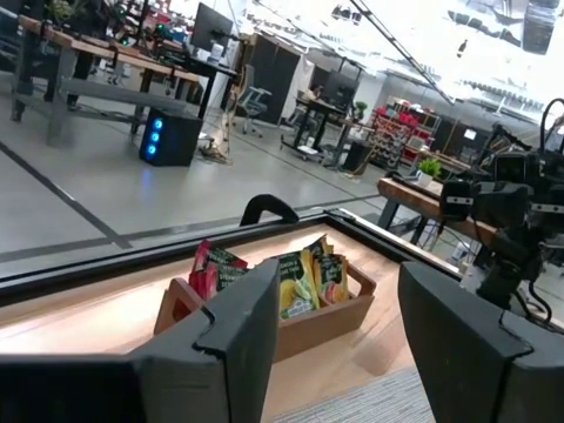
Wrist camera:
what depth is the surface at (464, 269) at Answer: 0.8 m
Is the surface at (385, 88) at less than 3.7 m from the camera? Answer: no
camera to the surface at (56, 31) distance pls Answer: 2.8 m
please estimate depth for the surface at (273, 88) Answer: 5.4 m
What's the depth of the surface at (259, 150) in this frame? Answer: 5.4 m
distance the surface at (385, 88) and the surface at (259, 150) Answer: 2.0 m
Depth of the surface at (517, 119) from the viewer? Answer: 4.6 m
Say the depth of the surface at (217, 25). Answer: 4.1 m
